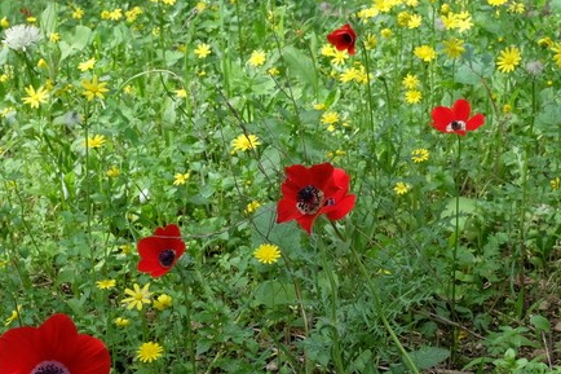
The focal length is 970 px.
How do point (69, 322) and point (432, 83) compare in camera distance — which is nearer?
point (69, 322)

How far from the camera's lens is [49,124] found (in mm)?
3036

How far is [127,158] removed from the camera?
111 inches

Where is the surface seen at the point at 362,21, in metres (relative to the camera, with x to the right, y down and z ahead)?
(0.28, -0.56, 3.28)

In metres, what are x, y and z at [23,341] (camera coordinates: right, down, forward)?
(-0.37, 0.22, 1.39)

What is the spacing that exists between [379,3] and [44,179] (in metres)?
1.19

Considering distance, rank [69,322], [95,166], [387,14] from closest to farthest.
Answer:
[69,322]
[95,166]
[387,14]

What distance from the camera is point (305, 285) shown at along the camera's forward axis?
2.11m

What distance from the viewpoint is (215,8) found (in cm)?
395

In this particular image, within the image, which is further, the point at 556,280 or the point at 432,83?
the point at 432,83

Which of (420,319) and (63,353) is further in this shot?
(420,319)

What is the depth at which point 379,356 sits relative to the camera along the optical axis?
2.02 meters

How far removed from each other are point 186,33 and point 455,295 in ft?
6.26

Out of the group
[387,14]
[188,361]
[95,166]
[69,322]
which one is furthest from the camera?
[387,14]

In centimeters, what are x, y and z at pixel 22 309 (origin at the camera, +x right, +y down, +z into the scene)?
(-60, 28, 227)

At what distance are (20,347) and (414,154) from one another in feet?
4.51

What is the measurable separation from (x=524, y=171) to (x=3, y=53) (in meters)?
2.01

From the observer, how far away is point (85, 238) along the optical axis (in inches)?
93.1

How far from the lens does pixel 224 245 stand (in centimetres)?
260

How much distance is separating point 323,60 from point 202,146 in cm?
102

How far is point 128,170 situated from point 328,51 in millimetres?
766

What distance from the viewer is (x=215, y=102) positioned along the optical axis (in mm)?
2913

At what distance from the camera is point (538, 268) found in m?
2.47
